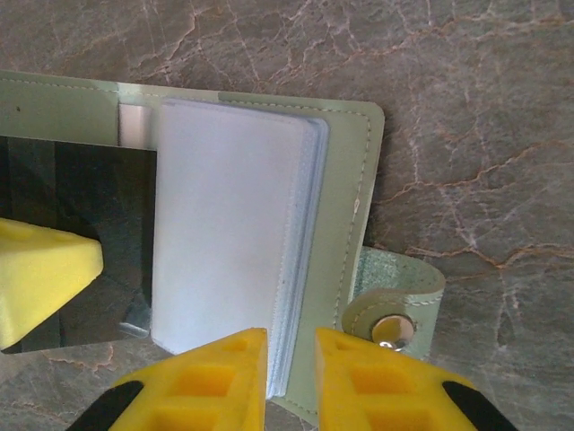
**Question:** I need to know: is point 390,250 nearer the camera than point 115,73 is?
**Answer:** yes

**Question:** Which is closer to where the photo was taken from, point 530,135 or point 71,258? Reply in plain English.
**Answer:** Point 530,135, it seems.

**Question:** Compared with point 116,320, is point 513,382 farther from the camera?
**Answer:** no

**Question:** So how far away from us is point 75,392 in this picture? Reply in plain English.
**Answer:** About 19.7 cm from the camera.

